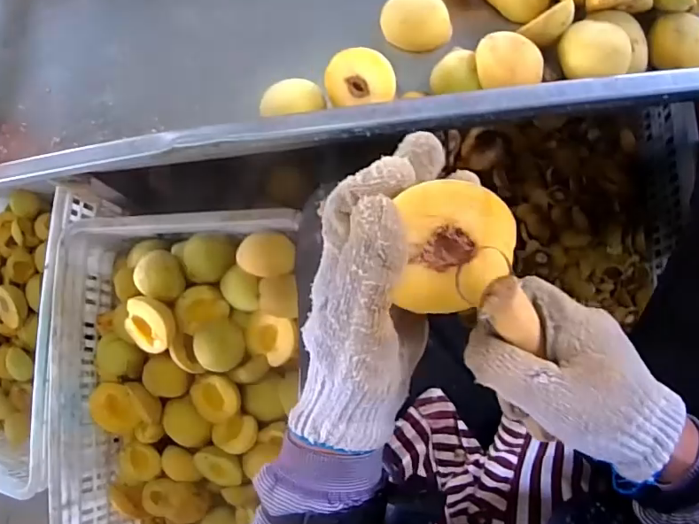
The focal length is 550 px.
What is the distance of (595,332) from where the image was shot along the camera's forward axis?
256 millimetres

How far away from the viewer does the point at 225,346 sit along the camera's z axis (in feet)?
2.158

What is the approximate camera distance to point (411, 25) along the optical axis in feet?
1.558

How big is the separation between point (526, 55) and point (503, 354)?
11.34 inches

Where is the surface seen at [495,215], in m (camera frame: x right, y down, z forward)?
(0.075, -0.022, 0.272)

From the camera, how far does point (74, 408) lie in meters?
0.663

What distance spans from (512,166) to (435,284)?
52.6 centimetres

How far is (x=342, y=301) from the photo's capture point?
26.4 cm

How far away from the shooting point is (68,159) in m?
0.484

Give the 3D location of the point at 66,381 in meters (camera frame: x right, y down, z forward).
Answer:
(-0.370, 0.175, 0.652)

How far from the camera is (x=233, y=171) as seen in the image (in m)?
0.994

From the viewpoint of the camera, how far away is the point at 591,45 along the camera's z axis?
0.417m

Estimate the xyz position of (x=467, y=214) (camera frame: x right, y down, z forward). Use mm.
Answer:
(60, -23, 274)

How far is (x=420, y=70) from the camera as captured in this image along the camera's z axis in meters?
0.514

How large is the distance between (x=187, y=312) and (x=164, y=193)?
11.13 inches
